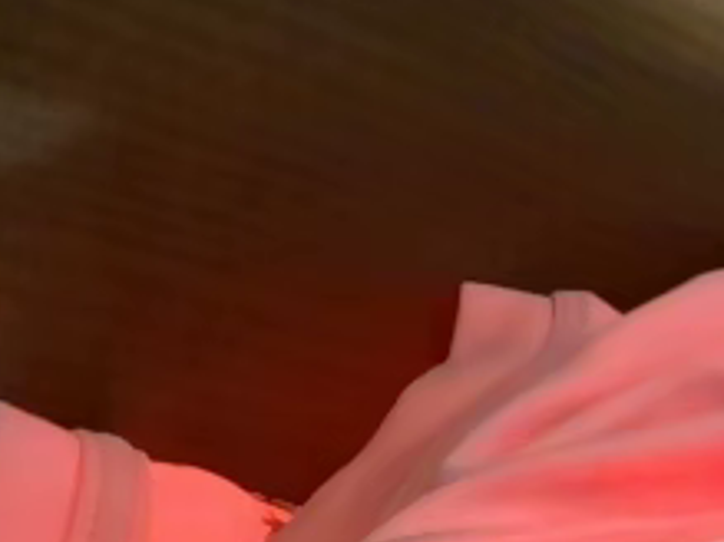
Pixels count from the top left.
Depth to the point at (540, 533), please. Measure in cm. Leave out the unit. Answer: 15.0
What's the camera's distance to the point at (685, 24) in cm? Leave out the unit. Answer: 16.8
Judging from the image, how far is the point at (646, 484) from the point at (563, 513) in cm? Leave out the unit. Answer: 1.6
